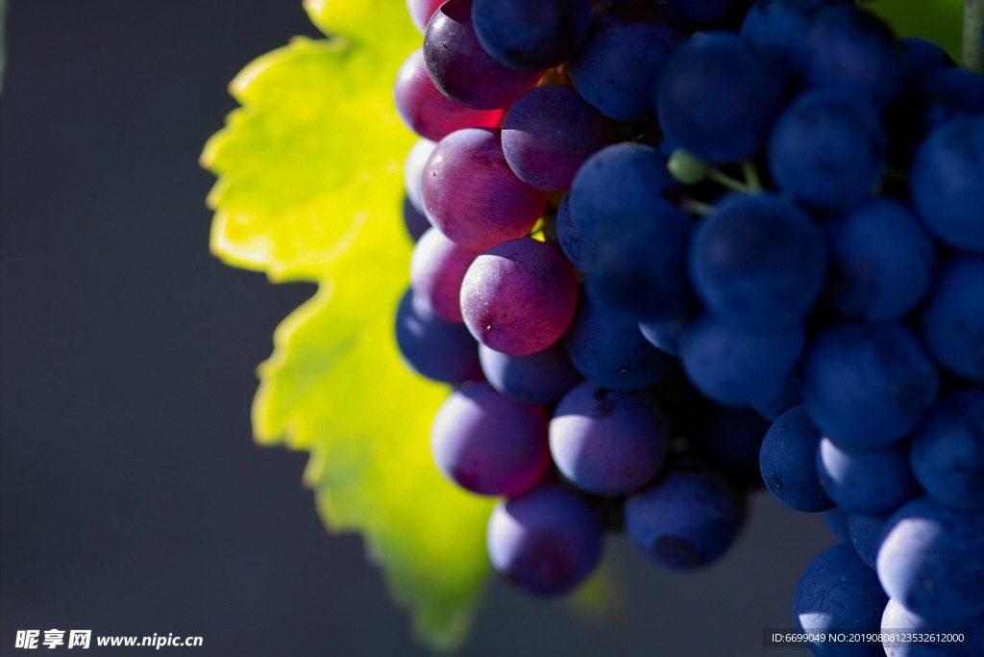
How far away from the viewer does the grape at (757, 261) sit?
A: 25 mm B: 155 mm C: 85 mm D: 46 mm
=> B: 155 mm
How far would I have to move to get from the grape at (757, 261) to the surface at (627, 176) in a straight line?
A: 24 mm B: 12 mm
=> A: 24 mm
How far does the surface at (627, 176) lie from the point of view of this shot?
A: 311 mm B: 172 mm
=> B: 172 mm
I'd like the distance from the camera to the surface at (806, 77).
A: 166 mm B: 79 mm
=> A: 166 mm
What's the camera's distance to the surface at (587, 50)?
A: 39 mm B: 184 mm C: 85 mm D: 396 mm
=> B: 184 mm
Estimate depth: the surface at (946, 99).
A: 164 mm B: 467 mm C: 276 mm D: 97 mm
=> A: 164 mm
